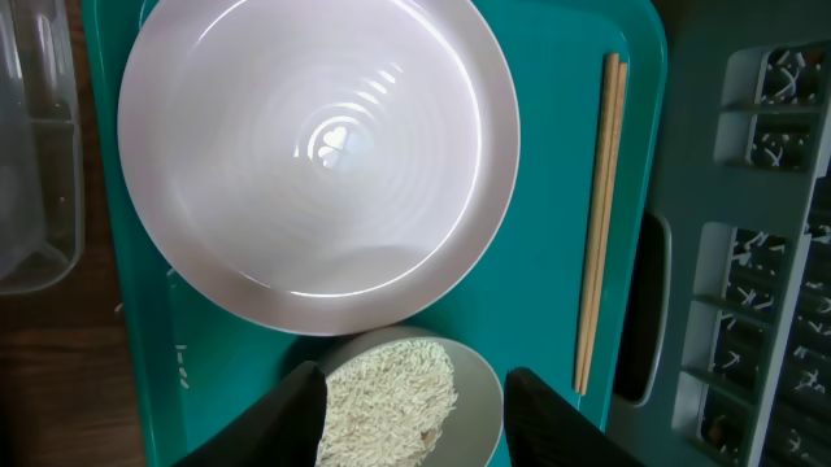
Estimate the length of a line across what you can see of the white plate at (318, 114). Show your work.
Real size ≈ 18.7 cm
Opposite edges: (122, 167), (516, 167)
Apparent size = 516 - 122 = 394 px
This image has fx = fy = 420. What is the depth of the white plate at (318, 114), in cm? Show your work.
Depth = focal length * real size / apparent size = 420 * 18.7 / 394 = 19.9 cm
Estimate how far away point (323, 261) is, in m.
0.226
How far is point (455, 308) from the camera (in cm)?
26.6
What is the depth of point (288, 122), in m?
0.204
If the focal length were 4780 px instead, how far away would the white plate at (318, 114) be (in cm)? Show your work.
Depth = focal length * real size / apparent size = 4780 * 18.7 / 394 = 226.9 cm
